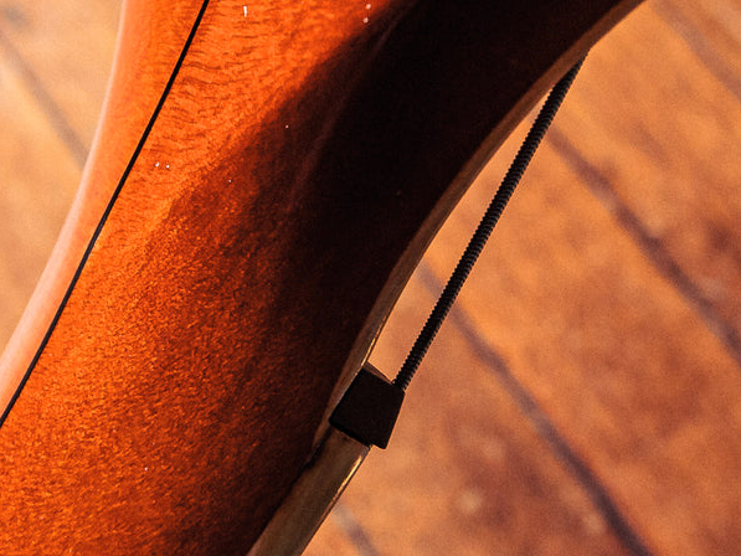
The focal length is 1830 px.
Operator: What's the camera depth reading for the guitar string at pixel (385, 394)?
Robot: 0.238 meters
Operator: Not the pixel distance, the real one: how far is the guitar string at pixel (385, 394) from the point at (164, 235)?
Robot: 0.039 meters
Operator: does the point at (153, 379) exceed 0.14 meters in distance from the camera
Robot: yes
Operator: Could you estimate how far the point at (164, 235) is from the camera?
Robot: 0.221 meters
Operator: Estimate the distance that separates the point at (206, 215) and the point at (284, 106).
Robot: 0.017 meters
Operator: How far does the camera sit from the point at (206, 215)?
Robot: 0.219 meters
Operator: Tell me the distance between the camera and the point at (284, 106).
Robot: 0.212 meters
